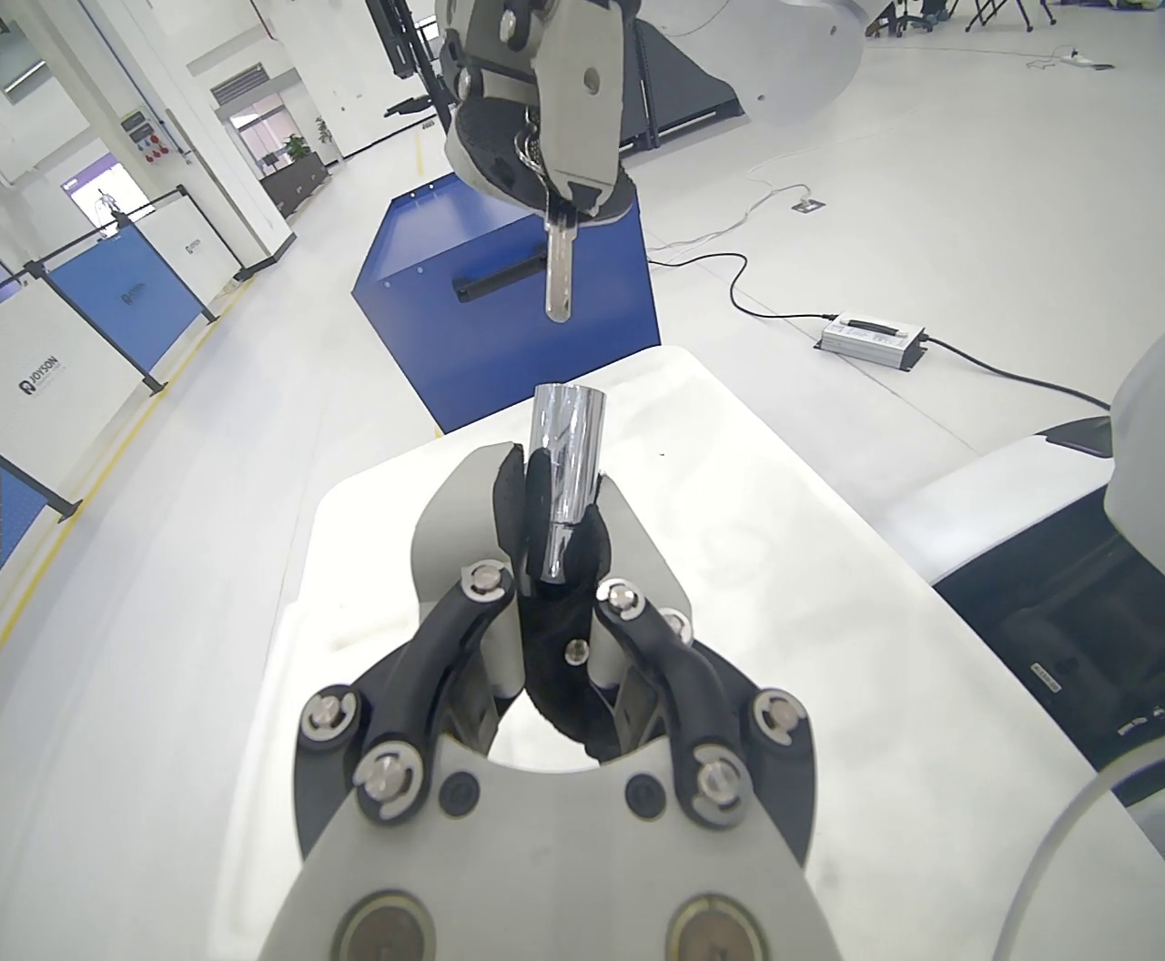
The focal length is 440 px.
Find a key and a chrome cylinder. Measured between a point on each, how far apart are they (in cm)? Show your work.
Key: pixel (560, 211), depth: about 12.7 cm
Chrome cylinder: pixel (568, 415), depth: about 11.4 cm
Gap in the image plane: about 6.3 cm
Depth gap = 12.7 - 11.4 = 1.3 cm
Distance = sqrt(gap in the image plane^2 + depth gap^2) = sqrt(6.3^2 + 1.3^2) = 6.4 cm
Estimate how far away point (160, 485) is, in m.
2.27
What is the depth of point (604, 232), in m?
0.59
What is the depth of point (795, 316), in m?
1.59
